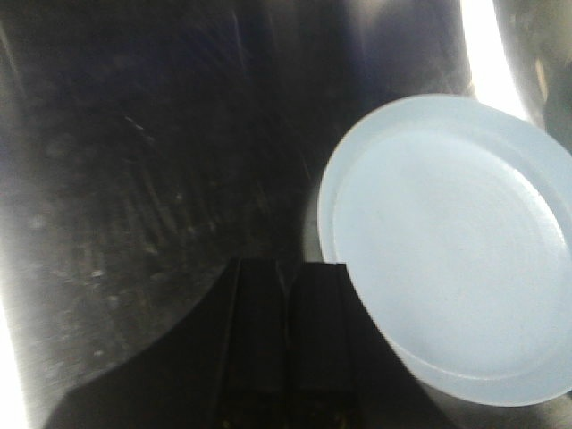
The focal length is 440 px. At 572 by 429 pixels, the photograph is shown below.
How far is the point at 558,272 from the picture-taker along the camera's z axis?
0.281 m

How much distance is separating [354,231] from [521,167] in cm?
13.0

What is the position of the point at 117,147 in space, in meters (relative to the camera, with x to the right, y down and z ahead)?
(-0.099, -0.030, 0.277)

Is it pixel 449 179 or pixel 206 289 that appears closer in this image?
pixel 206 289

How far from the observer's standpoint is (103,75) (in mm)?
297

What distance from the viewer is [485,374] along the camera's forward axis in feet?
0.796

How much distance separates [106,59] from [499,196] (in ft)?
0.928

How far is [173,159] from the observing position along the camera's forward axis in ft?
0.913

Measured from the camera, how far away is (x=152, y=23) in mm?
321

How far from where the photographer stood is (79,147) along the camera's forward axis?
27.3cm

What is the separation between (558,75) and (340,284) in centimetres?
34.9

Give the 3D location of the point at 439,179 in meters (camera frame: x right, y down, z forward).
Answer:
(0.110, -0.010, 0.300)

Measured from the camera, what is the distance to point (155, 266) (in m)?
0.248

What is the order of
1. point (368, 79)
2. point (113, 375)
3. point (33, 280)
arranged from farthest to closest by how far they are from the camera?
point (368, 79)
point (33, 280)
point (113, 375)

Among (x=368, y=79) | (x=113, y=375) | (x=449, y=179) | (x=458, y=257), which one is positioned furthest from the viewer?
(x=368, y=79)

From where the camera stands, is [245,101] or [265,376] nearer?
[265,376]

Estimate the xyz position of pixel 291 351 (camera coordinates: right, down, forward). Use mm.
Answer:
(3, 29, 82)

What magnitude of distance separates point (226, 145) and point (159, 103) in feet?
0.177

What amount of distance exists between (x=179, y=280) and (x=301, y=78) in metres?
0.168

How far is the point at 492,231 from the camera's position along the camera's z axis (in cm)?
28.7

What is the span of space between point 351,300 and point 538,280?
0.234 meters

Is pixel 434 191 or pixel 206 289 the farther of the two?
pixel 434 191

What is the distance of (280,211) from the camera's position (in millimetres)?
273
